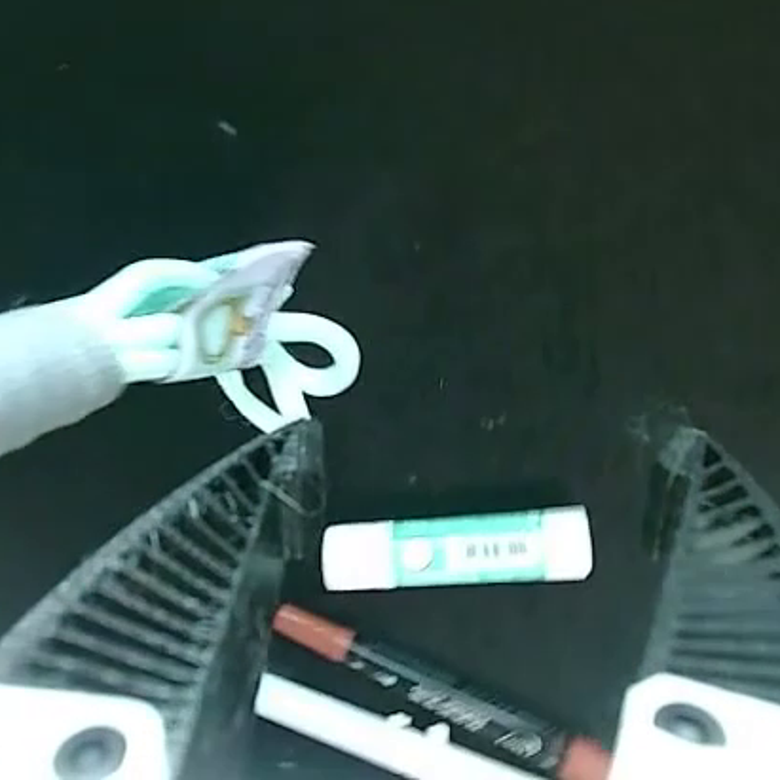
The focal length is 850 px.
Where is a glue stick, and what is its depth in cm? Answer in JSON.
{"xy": [452, 549], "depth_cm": 27.2}
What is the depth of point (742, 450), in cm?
27.1
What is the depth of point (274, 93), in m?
0.29
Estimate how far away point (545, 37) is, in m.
0.29
